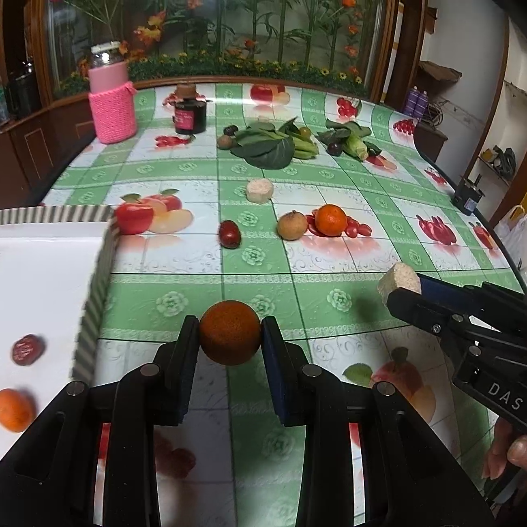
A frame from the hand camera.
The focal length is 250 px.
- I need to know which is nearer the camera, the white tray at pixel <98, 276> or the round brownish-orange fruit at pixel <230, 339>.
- the round brownish-orange fruit
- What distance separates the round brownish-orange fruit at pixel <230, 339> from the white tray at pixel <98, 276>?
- 11.5 centimeters
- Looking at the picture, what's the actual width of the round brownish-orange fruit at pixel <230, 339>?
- 2.8 centimeters
